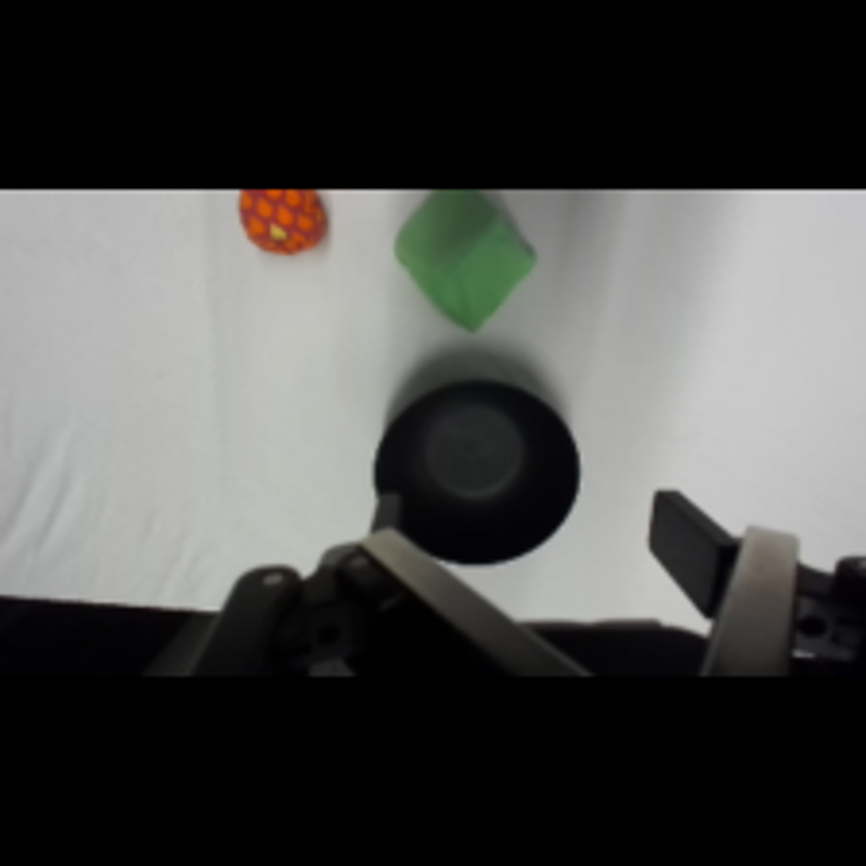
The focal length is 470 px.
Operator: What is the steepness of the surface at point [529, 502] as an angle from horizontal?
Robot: 56 deg.
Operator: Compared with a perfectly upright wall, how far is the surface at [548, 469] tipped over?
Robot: 36 deg.
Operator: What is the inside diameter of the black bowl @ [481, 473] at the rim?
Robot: 16.2 cm.
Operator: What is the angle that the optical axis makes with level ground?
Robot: 70 deg.
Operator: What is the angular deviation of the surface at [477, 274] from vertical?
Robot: 56 deg.
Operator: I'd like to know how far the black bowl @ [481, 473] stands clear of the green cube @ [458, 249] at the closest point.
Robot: 4.3 cm.
